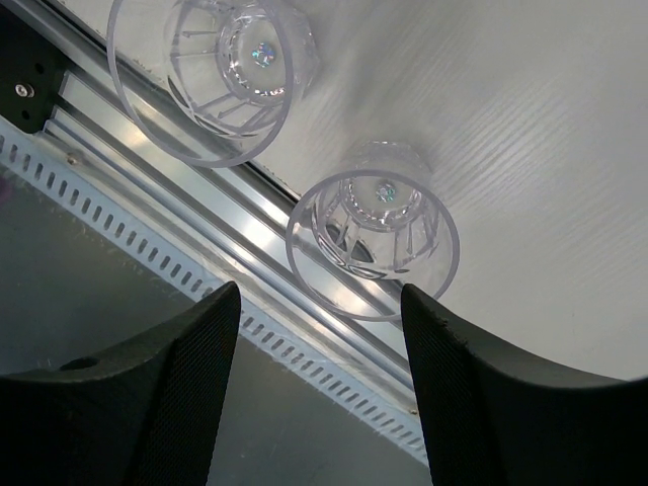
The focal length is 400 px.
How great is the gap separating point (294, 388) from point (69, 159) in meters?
0.271

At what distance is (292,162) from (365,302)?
0.122 m

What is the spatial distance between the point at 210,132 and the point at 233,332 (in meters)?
0.176

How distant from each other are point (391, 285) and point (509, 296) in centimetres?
8.5

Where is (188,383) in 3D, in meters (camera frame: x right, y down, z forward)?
(-0.033, 0.034, 0.094)

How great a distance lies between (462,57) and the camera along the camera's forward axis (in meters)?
0.219

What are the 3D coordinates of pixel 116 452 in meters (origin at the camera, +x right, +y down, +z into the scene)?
(-0.035, 0.035, 0.065)

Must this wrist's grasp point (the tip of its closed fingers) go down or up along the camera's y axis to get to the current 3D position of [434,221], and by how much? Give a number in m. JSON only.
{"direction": "up", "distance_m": 0.033}

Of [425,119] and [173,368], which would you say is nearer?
[173,368]

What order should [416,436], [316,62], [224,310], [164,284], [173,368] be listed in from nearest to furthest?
[173,368]
[224,310]
[316,62]
[164,284]
[416,436]

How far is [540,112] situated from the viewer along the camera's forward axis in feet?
0.736

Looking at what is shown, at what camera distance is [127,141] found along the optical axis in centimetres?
28.7

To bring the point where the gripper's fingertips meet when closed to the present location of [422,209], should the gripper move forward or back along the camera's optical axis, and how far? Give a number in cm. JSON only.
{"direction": "forward", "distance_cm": 11.7}

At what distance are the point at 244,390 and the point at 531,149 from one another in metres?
0.325

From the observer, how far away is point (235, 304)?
142 millimetres

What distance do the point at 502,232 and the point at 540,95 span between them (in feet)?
0.285

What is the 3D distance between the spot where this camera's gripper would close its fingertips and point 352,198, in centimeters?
13.5

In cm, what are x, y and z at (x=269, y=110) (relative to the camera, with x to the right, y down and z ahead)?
(-3.6, -8.5, 25.4)

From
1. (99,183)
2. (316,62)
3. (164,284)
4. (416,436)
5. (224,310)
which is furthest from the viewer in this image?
(416,436)

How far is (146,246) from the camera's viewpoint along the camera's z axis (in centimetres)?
32.8

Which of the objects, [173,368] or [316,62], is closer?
[173,368]

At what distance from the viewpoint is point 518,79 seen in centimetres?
21.8

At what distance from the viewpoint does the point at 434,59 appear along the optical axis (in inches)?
8.74

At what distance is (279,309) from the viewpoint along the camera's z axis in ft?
1.091

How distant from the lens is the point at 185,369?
93 millimetres

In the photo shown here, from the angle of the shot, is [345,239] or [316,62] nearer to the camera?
[316,62]

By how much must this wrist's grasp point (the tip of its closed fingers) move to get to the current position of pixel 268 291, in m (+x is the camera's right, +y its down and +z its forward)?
(-0.044, 0.022, 0.177)
